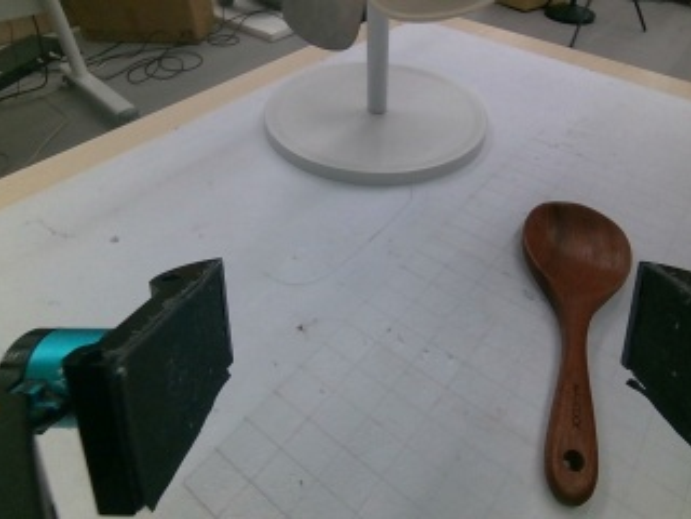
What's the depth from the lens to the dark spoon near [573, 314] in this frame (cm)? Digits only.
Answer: 26.7
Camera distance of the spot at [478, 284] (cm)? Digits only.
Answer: 30.3
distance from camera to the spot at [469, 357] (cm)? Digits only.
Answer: 26.4
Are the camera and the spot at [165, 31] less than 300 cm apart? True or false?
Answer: true
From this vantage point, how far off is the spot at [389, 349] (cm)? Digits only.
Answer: 26.9
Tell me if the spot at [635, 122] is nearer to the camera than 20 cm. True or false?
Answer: false
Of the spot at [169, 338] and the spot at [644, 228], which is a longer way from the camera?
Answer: spot at [644, 228]
